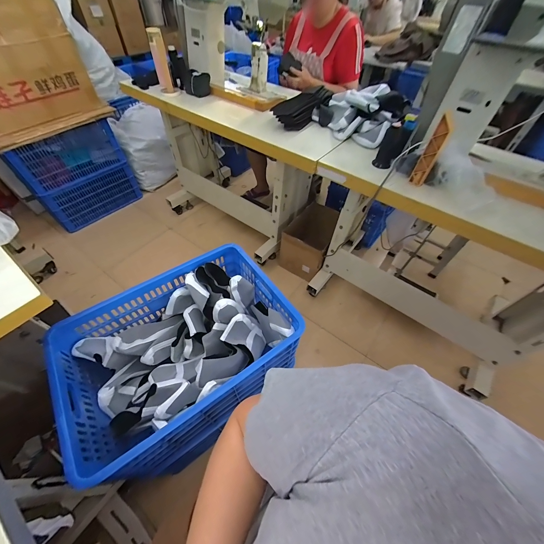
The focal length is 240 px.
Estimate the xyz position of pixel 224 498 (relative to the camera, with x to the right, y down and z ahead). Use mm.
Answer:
(-52, 248, 268)

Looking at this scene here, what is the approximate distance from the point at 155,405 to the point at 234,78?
1.570m

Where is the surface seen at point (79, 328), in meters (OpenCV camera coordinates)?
(-0.557, 0.163, 0.709)

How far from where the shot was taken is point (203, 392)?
24.81 inches

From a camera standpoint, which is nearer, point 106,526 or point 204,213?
point 106,526

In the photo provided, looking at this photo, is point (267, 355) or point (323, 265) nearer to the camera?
point (267, 355)

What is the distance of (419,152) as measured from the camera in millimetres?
737

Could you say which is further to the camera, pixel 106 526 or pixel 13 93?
pixel 13 93

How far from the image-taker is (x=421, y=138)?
2.838ft

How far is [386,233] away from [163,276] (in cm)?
117.3

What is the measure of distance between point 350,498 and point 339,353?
1165 millimetres

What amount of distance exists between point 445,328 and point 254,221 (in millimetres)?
1113

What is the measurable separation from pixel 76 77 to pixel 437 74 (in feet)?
5.837

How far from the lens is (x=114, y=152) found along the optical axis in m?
1.625

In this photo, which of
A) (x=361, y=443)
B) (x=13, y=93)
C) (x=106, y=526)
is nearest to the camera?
(x=361, y=443)

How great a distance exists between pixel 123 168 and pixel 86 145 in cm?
24.0

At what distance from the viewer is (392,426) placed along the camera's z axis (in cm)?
16.0

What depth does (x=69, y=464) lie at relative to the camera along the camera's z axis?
47.6cm

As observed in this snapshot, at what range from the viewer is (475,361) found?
1.132 m

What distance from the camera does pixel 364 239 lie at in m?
1.615

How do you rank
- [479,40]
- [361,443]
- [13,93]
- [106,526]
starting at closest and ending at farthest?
1. [361,443]
2. [479,40]
3. [106,526]
4. [13,93]

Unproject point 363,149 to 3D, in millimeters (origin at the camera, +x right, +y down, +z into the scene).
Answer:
(332, -441, 883)

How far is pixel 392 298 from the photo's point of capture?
119.3 centimetres
